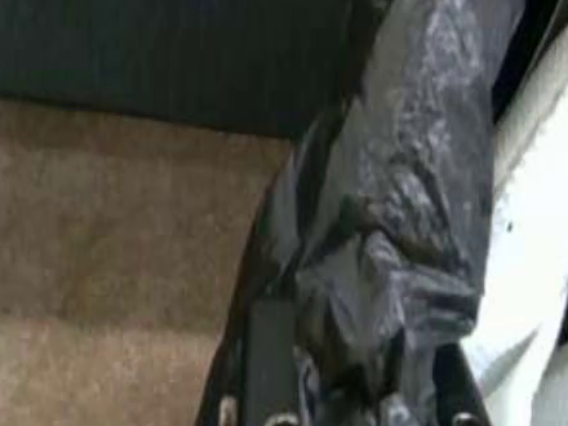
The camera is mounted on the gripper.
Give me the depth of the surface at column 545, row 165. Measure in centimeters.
16.5 cm

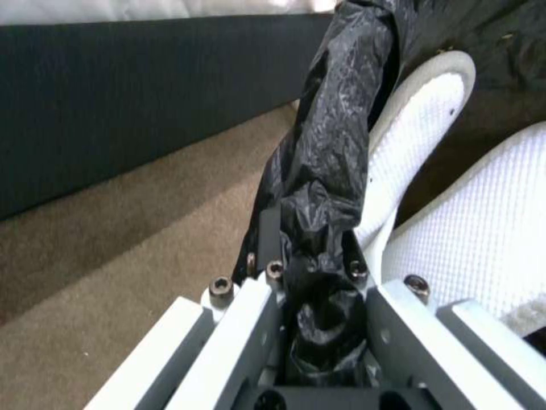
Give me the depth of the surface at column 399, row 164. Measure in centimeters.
16.7 cm

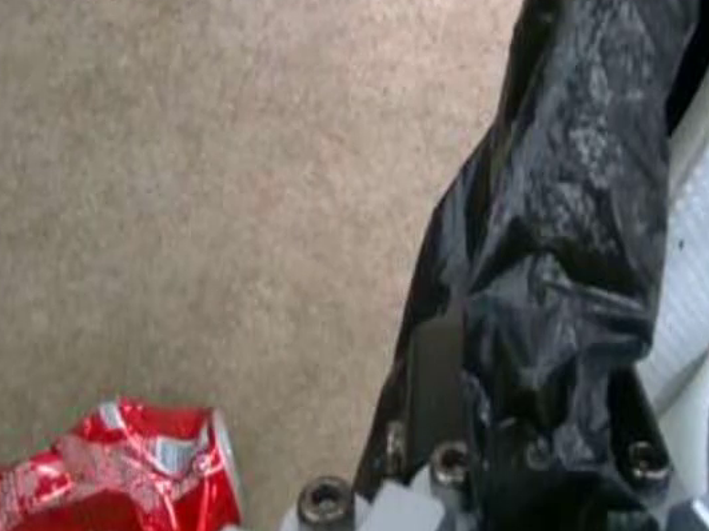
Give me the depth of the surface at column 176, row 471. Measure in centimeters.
36.9 cm

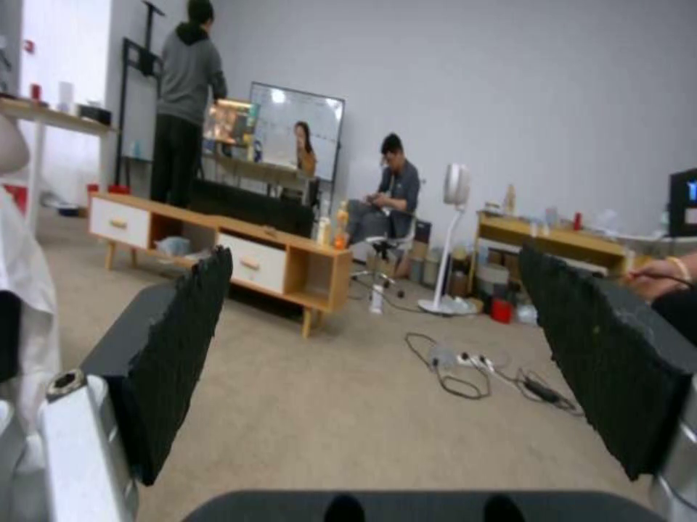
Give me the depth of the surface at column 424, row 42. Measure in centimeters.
427.1 cm

